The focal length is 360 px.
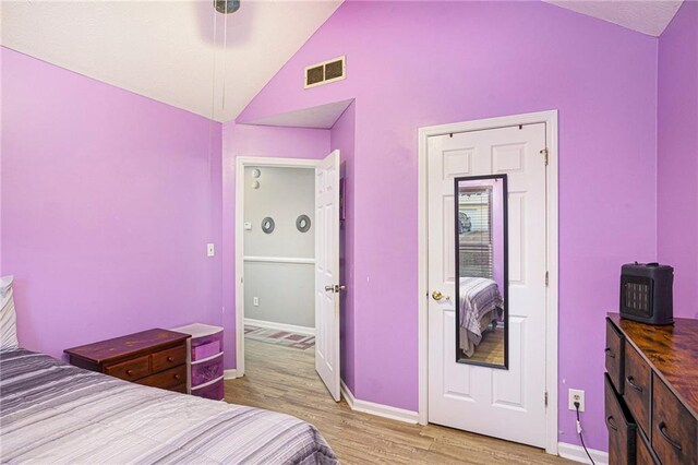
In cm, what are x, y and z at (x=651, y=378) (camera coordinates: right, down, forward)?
(91, 44, 108)

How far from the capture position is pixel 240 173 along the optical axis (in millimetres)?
3578

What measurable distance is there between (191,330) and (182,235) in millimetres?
837

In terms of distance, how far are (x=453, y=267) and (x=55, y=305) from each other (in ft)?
8.79

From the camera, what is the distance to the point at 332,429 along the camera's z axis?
8.50 feet

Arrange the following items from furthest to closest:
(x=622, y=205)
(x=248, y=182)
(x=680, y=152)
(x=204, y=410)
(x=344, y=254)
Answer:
(x=248, y=182) > (x=344, y=254) > (x=622, y=205) > (x=680, y=152) > (x=204, y=410)

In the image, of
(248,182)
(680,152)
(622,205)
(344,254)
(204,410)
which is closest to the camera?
(204,410)

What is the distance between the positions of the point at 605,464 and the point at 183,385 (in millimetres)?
2851

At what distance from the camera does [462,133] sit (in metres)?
2.56

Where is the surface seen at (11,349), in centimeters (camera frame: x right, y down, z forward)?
(-188, 65, 201)

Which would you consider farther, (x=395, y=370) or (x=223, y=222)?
(x=223, y=222)

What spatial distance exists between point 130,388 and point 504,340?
2195 mm

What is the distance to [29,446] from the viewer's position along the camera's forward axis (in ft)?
3.69

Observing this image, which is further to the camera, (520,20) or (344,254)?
(344,254)

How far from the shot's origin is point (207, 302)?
348 cm

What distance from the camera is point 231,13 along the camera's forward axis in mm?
2639

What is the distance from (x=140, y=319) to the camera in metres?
2.88

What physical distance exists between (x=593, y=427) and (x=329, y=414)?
69.6 inches

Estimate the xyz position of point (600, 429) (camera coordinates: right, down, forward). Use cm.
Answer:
(152, 119, 218)

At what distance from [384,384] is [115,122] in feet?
9.34

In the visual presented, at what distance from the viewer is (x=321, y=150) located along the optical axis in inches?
147

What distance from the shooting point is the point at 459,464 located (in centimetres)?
218

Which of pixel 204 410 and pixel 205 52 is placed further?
pixel 205 52
